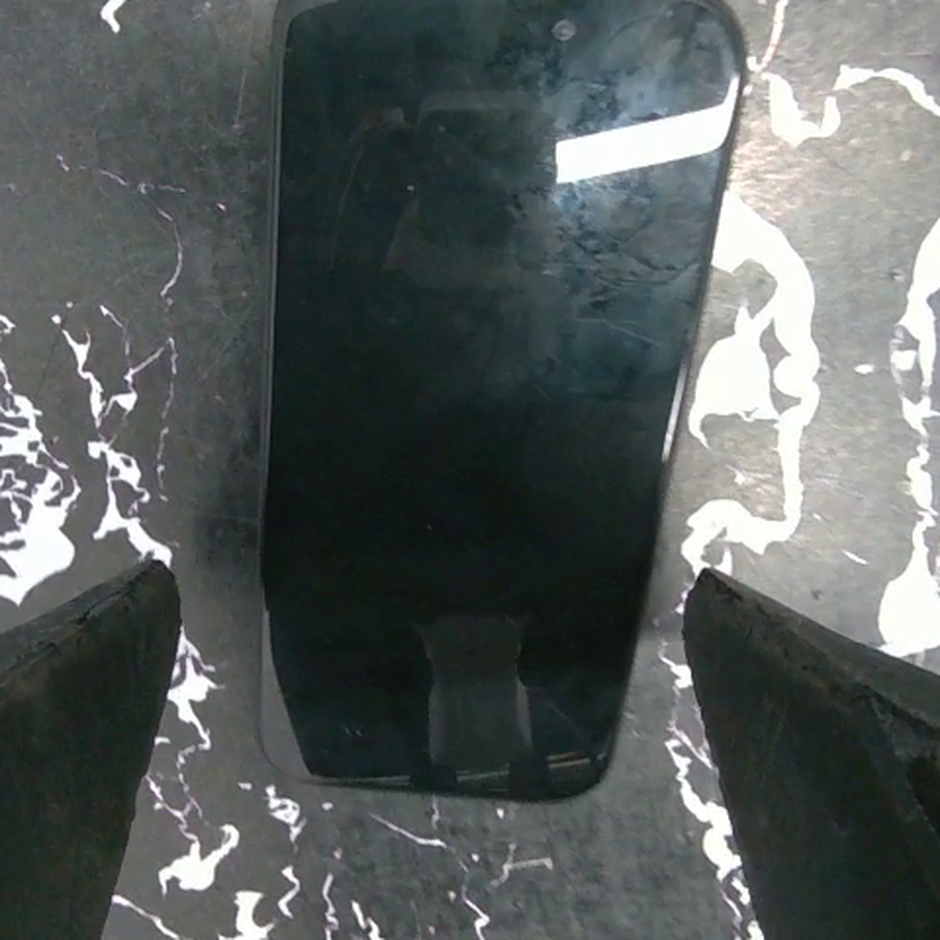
- fingertip advance needed to reach the phone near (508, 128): 46 mm
- lateral gap from the fingertips to the phone: Right: 13 mm
